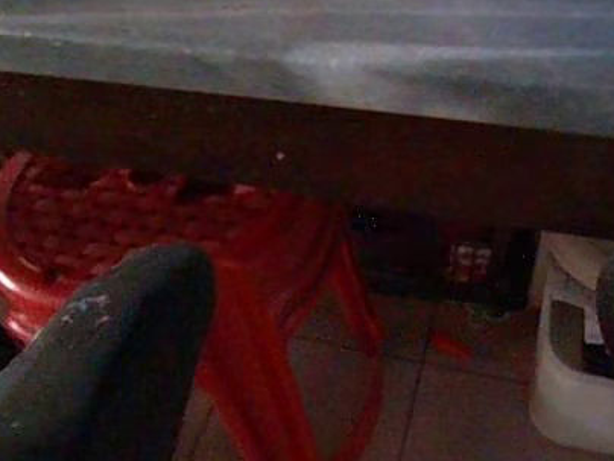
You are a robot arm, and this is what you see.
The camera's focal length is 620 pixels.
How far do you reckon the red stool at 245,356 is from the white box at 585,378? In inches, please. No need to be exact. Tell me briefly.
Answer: ~15 inches
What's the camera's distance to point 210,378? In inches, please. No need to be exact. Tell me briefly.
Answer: Close to 22 inches.
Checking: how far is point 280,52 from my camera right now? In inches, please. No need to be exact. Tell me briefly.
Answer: 8 inches from the camera.
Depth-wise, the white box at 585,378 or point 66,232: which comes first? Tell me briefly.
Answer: The closer one is point 66,232.
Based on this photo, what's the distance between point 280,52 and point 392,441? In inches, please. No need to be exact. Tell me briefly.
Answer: I get 29 inches.
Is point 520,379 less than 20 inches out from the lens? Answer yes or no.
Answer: no
